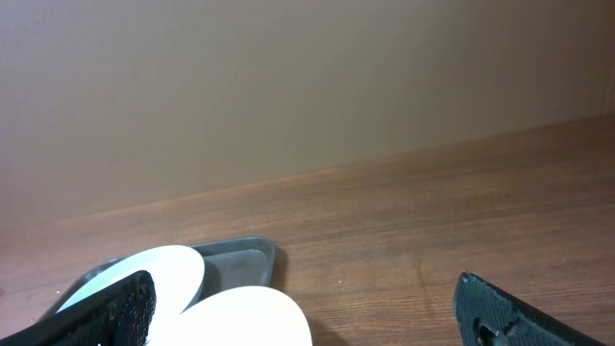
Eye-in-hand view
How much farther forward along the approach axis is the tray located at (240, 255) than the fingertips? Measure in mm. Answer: The gripper's remaining advance to be level with the tray located at (240, 255) is 269 mm.
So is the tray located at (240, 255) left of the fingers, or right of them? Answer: The tray located at (240, 255) is positioned to the gripper's left.
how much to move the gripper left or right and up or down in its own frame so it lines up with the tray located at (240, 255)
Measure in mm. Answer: To center the tray located at (240, 255) on the tool axis, the gripper moves 90 mm to the left and 210 mm down.
